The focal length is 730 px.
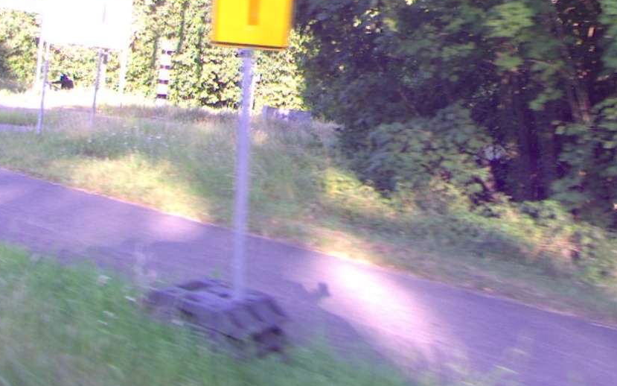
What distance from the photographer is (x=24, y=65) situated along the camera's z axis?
50.0 meters

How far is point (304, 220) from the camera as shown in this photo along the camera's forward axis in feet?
28.3

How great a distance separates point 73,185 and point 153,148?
3.65 meters

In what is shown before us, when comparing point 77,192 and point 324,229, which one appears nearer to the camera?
point 324,229

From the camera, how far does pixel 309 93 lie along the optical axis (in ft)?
49.6

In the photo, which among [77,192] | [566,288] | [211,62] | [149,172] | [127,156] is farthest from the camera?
[211,62]

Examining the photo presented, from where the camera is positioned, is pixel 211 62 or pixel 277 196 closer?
pixel 277 196

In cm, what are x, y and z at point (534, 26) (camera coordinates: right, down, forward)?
(258, -182, 806)

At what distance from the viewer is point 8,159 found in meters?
11.3

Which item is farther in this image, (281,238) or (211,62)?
(211,62)

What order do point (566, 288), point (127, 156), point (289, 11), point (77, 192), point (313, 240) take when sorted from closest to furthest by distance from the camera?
point (289, 11)
point (566, 288)
point (313, 240)
point (77, 192)
point (127, 156)

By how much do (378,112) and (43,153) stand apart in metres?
5.54

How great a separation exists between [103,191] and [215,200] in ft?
4.64

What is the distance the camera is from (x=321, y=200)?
935cm

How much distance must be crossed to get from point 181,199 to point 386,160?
2.61 meters

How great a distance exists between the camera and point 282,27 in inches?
163

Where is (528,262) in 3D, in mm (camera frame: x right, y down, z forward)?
(2370, 720, 7778)

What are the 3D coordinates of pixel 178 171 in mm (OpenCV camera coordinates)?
(-1940, -335, 11438)

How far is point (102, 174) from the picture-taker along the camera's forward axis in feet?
34.7

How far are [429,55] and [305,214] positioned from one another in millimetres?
2365

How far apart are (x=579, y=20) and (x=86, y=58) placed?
44133mm

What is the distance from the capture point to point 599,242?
300 inches

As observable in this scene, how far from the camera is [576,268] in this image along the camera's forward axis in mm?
7686
